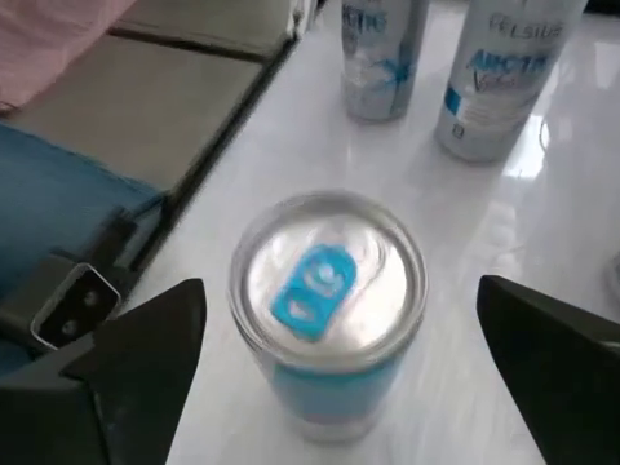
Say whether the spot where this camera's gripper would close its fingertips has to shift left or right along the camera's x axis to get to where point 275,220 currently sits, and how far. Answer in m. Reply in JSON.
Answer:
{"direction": "left", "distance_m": 0.018}

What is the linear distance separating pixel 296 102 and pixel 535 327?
11.78 inches

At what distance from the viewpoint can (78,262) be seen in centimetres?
21.4

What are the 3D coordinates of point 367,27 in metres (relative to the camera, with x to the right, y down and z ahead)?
(0.036, -0.130, 0.268)

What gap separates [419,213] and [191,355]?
0.704ft

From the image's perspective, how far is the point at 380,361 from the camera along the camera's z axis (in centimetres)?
9.7

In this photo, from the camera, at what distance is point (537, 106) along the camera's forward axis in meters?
0.331

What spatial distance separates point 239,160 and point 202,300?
22.8 centimetres

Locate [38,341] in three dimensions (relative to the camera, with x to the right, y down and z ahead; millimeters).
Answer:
(-130, 52, 199)

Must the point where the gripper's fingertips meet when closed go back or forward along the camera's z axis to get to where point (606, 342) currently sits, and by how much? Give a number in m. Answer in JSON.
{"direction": "back", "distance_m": 0.038}

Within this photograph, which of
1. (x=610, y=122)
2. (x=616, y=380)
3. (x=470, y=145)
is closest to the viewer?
(x=616, y=380)

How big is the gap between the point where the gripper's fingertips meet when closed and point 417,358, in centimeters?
14.0

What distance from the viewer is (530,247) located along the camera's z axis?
263mm

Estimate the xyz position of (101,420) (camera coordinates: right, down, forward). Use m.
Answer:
(-0.031, 0.028, 0.062)

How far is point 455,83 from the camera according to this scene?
0.878ft

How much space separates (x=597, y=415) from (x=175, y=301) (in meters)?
0.081

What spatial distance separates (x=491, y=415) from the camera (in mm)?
213

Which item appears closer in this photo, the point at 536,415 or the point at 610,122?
the point at 536,415

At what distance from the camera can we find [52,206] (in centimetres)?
24.8

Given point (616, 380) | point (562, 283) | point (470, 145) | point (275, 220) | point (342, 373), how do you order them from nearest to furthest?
point (616, 380), point (342, 373), point (275, 220), point (562, 283), point (470, 145)

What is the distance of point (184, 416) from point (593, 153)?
319 mm

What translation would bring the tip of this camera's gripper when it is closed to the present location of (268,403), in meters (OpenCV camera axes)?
(-0.031, 0.072, 0.113)

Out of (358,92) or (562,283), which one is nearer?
(562,283)

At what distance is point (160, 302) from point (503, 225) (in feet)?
0.797

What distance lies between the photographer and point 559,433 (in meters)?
0.080

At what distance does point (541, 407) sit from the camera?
0.279 feet

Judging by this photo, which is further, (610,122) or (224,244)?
(610,122)
